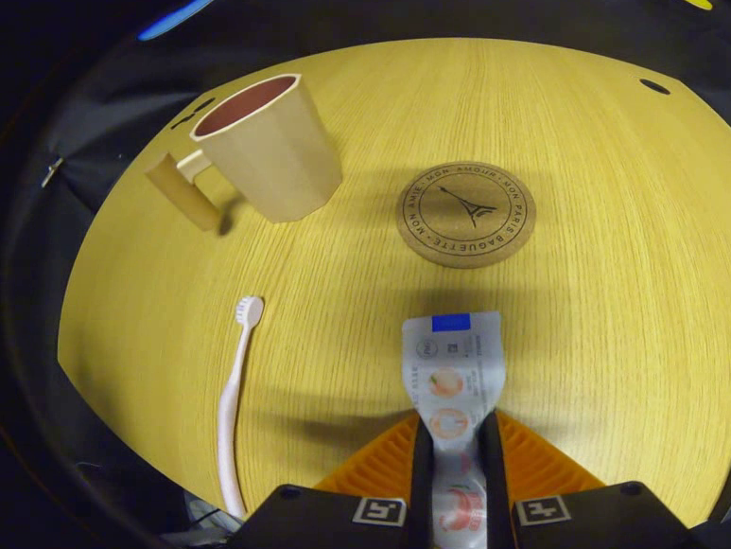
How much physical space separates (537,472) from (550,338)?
85 mm

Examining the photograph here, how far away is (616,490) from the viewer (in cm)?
4.1

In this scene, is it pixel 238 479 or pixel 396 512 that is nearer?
pixel 396 512

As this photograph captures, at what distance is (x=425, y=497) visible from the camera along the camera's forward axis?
2.78 inches

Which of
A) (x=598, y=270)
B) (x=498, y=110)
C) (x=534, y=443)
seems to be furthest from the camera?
(x=498, y=110)

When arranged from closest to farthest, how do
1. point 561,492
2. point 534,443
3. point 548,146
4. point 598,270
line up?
point 561,492 → point 534,443 → point 598,270 → point 548,146

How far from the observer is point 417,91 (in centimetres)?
27.1

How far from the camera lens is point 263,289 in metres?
0.202

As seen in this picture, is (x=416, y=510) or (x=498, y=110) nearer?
(x=416, y=510)

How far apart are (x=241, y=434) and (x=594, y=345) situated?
0.223 meters

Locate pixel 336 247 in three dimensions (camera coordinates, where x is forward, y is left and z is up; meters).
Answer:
(0.198, 0.020, 0.020)

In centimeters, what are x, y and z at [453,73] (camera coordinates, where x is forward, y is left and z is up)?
(28.0, -8.0, 27.7)

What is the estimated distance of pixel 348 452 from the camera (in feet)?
0.457

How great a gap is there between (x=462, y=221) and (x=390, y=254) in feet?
0.167

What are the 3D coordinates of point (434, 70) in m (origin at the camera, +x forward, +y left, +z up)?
(0.293, -0.060, 0.290)

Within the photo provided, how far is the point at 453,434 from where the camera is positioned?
107mm

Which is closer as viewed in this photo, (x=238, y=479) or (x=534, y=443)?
(x=534, y=443)

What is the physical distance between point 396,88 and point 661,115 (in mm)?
323

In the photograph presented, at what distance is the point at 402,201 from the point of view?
0.199 meters

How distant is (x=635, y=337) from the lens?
114mm

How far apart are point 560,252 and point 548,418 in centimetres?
10.9

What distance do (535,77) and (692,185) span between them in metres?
0.231

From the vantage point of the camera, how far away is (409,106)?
0.845 ft
